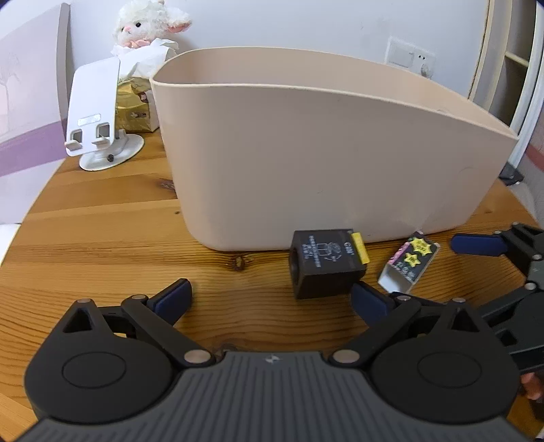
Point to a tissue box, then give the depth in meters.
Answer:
(135, 105), 0.288 meters

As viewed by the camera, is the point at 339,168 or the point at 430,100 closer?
the point at 339,168

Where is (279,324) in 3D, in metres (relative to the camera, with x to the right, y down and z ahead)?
(0.004, 0.061, 0.143)

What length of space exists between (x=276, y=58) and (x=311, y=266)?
231mm

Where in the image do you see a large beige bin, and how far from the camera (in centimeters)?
(326, 159), 11.5 centimeters

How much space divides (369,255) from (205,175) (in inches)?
5.33

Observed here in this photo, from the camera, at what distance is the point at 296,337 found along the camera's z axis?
13.7cm

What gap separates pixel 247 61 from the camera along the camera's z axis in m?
0.237

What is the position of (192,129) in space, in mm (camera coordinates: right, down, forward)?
(-35, -40, 100)

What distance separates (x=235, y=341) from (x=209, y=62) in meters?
0.258

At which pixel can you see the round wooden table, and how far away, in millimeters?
[101, 245], 172 millimeters

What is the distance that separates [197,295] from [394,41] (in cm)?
71.3

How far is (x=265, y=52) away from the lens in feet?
0.770

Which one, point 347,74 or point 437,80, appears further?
point 437,80

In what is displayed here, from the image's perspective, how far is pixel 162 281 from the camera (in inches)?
6.17

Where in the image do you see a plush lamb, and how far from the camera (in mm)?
(149, 24), 308 mm

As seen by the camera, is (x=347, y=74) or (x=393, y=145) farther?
(x=347, y=74)

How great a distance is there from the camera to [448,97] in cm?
22.2

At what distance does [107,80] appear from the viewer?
21.0 centimetres

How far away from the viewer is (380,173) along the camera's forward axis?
0.126 meters

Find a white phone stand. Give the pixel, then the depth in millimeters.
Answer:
(99, 115), 214 millimeters

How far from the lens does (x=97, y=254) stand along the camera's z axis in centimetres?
16.5
